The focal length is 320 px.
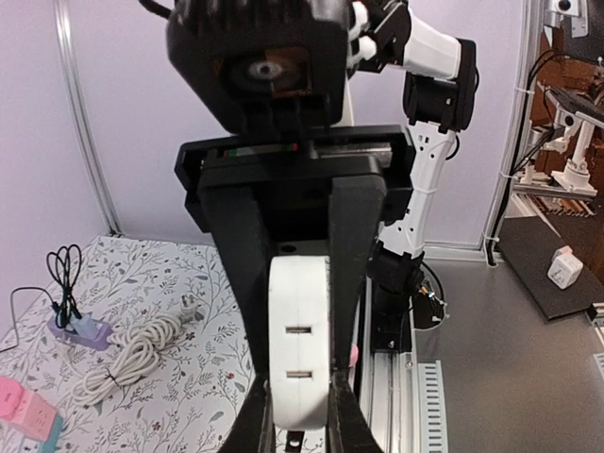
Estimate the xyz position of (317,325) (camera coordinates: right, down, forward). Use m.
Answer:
(0.005, 0.029, 0.087)

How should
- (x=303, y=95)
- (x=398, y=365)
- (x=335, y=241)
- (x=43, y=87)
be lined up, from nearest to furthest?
1. (x=303, y=95)
2. (x=335, y=241)
3. (x=398, y=365)
4. (x=43, y=87)

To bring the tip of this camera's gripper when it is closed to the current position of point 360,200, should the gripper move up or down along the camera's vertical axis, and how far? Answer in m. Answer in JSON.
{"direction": "up", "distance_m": 0.060}

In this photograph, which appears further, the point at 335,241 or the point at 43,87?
the point at 43,87

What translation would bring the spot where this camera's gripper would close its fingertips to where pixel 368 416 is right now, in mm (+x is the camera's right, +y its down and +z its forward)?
(99, 223, 300)

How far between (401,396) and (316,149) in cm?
42.9

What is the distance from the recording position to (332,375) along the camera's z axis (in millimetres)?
90

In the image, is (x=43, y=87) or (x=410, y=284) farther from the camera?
(x=43, y=87)

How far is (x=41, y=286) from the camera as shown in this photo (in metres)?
0.609

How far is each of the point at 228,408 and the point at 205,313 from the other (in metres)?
0.206

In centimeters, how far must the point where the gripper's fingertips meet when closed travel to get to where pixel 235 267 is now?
4.6

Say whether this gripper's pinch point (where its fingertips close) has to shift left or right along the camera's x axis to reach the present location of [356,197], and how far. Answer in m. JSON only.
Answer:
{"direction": "right", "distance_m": 0.019}

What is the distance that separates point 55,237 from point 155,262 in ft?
0.950

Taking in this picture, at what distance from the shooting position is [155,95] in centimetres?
64.8

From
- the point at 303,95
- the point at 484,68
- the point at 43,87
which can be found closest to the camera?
the point at 303,95

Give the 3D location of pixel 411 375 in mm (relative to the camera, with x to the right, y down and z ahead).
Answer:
(174, 237, 441)

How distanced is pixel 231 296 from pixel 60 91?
677 millimetres

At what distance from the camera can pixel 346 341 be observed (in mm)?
102

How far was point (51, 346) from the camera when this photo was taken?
1.574 ft

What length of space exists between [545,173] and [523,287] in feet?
2.476

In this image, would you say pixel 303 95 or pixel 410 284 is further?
pixel 410 284

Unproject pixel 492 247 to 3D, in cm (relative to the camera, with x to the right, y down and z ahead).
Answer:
(45.5, 6.0, 66.4)

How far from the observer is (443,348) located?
1.566 ft

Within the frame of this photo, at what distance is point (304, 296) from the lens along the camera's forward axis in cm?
8.9

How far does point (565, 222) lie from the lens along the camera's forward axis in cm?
75.2

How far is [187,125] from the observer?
26.55 inches

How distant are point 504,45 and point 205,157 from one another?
618 mm
